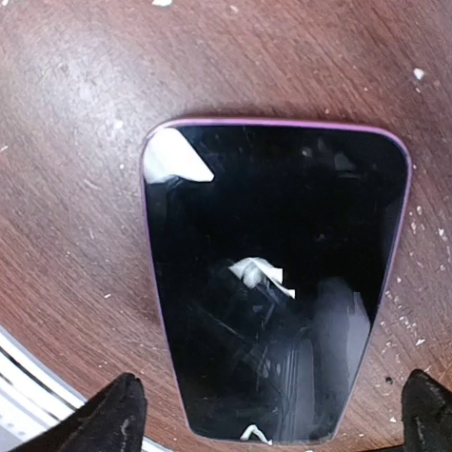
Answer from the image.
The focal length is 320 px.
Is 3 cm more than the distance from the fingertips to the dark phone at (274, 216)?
No.

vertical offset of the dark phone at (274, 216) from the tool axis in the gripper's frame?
Up 5.3 cm.

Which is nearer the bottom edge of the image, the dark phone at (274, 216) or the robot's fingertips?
The robot's fingertips.

